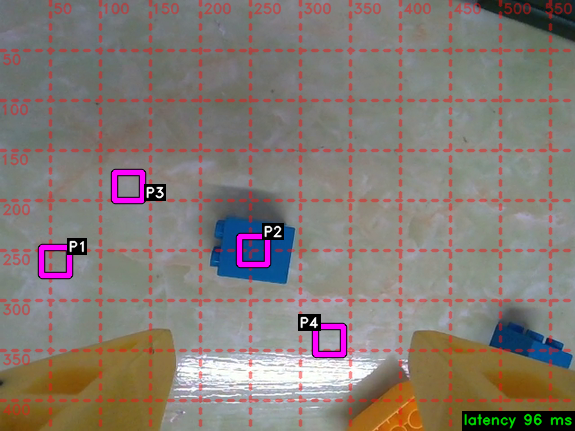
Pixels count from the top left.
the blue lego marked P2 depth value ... 193 mm.
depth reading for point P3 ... 211 mm.
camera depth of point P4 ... 233 mm.
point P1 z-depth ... 205 mm.
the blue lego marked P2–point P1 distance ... 119 mm.
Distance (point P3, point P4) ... 160 mm.
